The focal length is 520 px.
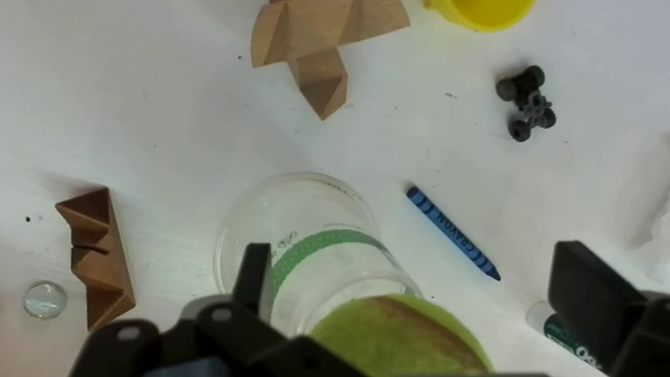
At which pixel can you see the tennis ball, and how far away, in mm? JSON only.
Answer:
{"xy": [402, 337], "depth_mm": 137}

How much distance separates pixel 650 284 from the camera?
0.365 m

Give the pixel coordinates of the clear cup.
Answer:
[316, 252]

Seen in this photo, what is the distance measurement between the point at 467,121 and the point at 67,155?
0.697ft

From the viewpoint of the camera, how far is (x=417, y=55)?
0.287 meters

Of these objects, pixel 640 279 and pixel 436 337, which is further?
pixel 640 279

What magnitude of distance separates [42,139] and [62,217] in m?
0.038

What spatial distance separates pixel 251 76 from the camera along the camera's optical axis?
262 millimetres

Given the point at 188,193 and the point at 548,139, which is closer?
the point at 188,193

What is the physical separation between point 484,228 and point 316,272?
0.155 m

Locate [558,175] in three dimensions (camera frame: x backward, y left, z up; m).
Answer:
(-0.328, -0.138, 0.008)

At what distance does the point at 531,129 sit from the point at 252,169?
0.168m

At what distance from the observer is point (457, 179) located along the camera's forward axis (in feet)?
1.009

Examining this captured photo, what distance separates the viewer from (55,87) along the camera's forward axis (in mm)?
236

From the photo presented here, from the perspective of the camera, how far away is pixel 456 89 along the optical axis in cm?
29.7

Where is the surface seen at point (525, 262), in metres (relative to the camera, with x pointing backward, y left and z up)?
(-0.333, -0.120, -0.047)

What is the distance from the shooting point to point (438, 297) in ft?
1.045

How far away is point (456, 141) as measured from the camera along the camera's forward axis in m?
0.303
